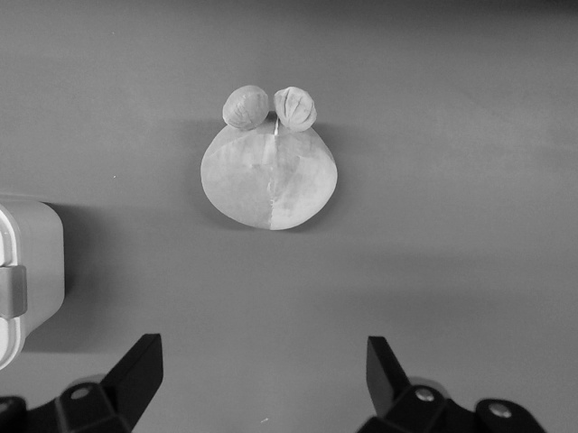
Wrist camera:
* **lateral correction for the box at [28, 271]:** left
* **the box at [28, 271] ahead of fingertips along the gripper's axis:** 29.3 centimetres
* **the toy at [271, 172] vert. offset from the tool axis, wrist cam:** 8.5 centimetres up
